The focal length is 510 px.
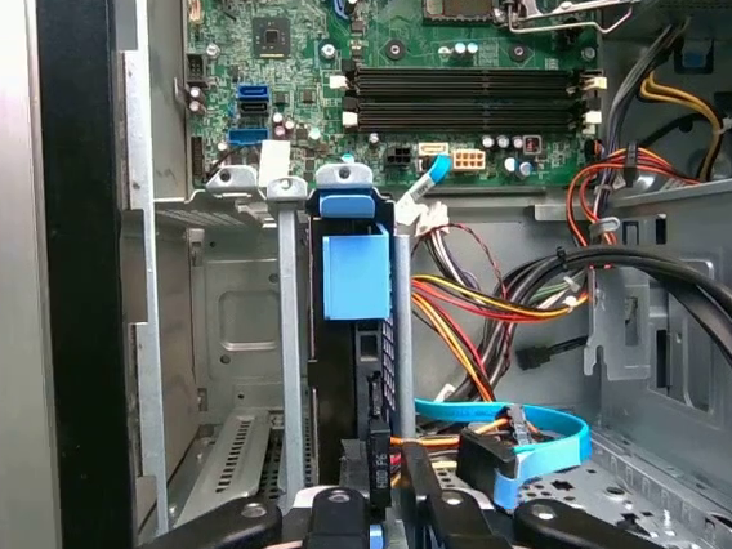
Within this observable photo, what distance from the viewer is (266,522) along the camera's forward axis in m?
0.10

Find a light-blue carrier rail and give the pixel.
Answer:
[356,276]

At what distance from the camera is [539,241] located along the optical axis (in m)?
0.32

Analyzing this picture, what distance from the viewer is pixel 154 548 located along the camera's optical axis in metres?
0.09

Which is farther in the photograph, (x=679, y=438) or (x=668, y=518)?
(x=679, y=438)

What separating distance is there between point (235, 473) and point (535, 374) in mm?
200

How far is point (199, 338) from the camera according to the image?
0.30m

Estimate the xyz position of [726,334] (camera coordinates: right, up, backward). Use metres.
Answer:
(0.146, -0.024, -0.209)

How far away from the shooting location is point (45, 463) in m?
0.30

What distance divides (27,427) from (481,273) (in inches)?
11.47

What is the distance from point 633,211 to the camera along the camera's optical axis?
0.927 ft

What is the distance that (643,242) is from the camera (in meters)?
0.28

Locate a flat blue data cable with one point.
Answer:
(561, 456)

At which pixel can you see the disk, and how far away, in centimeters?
(352, 379), 16.3 centimeters

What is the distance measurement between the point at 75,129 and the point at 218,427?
0.22 metres

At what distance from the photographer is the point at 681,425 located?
25.6 centimetres

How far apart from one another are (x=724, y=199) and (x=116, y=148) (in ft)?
0.78

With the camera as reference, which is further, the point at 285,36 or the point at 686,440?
the point at 285,36

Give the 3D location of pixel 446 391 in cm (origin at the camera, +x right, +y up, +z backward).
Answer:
(4.0, -5.8, -25.4)

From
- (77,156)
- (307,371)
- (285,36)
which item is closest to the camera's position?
(77,156)
